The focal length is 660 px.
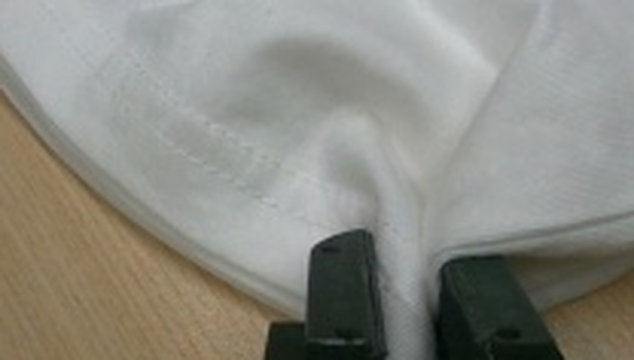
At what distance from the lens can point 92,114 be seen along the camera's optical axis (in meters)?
0.125

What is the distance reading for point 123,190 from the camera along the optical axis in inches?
4.60

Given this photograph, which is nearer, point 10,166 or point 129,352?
point 129,352

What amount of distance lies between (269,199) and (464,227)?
3.5 cm

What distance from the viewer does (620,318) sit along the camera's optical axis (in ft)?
0.365

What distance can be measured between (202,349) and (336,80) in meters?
0.054

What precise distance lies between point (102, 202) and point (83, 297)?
1.8 centimetres

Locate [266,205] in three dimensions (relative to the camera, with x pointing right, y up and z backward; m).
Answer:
(-0.008, -0.005, -0.113)

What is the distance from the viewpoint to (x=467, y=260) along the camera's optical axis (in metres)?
0.093

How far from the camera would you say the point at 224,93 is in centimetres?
12.4

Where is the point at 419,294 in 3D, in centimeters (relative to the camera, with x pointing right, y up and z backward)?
(1.5, -1.6, -9.3)

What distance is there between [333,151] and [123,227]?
41 millimetres

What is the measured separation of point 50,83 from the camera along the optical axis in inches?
5.06

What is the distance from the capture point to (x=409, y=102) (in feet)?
0.397

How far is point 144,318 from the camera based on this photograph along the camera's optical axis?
4.64 inches

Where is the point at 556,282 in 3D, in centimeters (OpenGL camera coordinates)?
(3.6, -1.5, -9.7)

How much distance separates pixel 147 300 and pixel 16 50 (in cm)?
5.6

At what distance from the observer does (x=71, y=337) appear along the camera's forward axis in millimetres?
117
